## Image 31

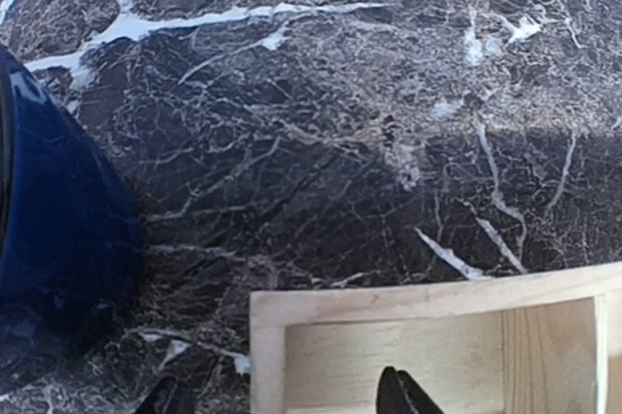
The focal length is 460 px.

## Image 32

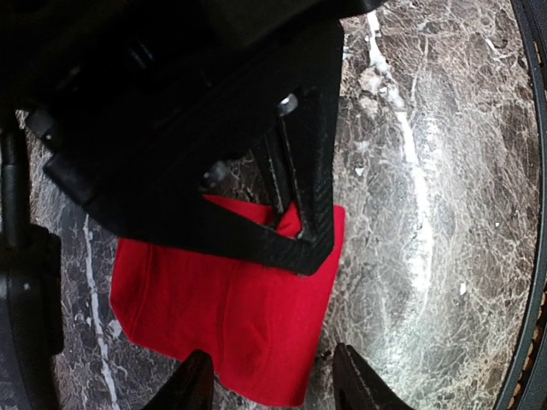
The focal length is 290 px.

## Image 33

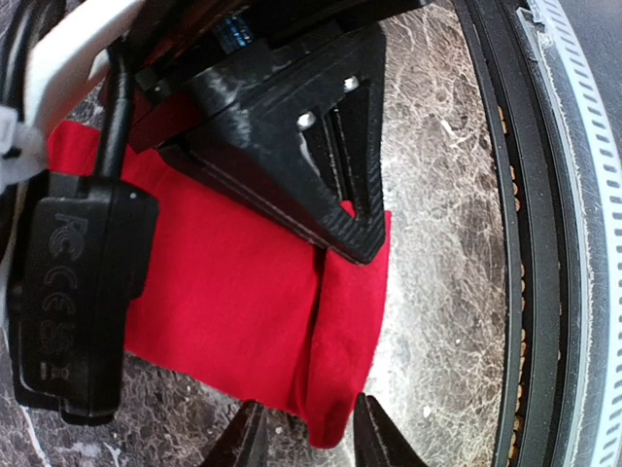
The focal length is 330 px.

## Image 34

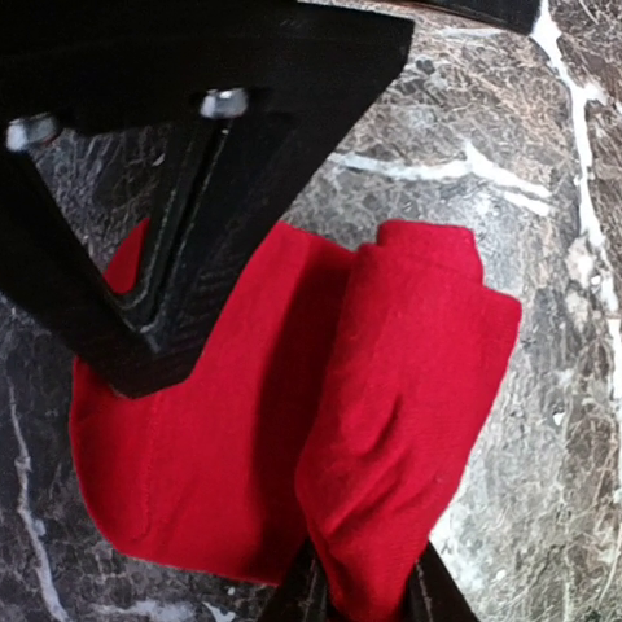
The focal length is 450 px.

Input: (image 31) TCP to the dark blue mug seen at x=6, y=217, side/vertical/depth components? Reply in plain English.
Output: To get to the dark blue mug seen at x=6, y=217: 2 in to the left, 2 in up and 0 in back.
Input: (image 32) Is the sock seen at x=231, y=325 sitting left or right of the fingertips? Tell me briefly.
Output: My answer: left.
